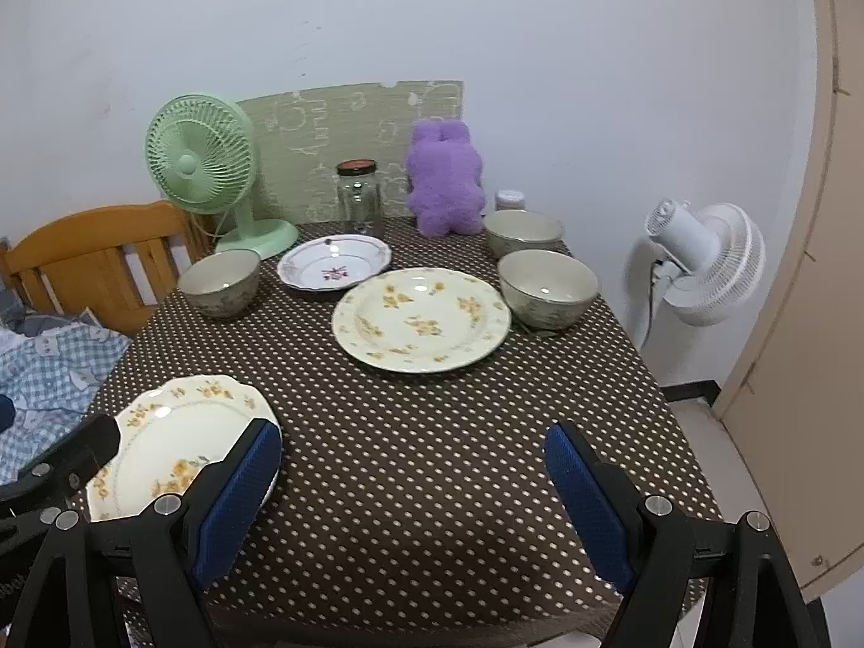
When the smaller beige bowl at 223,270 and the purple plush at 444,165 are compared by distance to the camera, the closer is the smaller beige bowl.
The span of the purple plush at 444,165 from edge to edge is 125 mm.
